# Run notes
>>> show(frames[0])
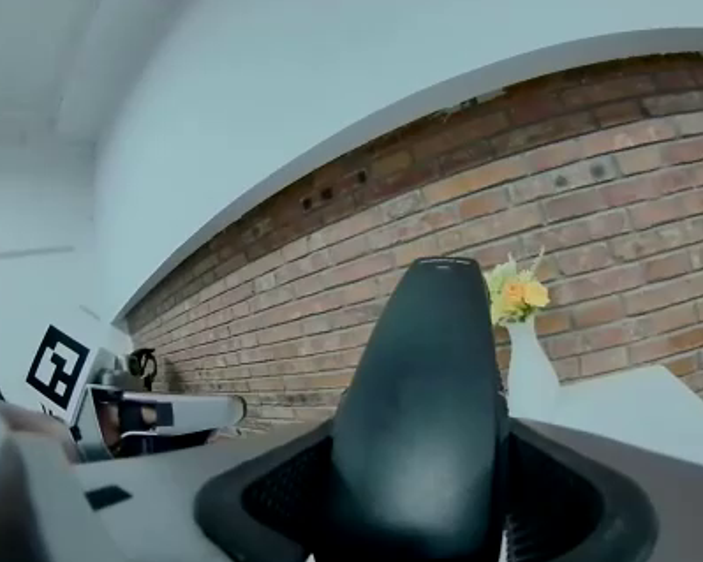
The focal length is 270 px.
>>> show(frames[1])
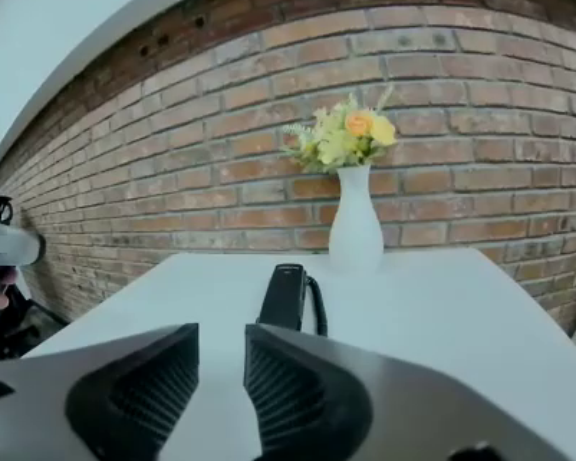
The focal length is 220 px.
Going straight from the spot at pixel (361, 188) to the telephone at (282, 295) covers 224 mm.
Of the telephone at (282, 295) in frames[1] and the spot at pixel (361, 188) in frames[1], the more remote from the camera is the spot at pixel (361, 188) in frames[1].
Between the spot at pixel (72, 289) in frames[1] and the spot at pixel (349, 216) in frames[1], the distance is 1445 mm.
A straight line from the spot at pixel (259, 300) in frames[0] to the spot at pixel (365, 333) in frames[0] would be 422 mm long.
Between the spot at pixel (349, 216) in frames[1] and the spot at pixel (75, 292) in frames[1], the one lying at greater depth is the spot at pixel (75, 292) in frames[1].
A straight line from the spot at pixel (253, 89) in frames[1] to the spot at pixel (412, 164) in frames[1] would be 375 mm long.
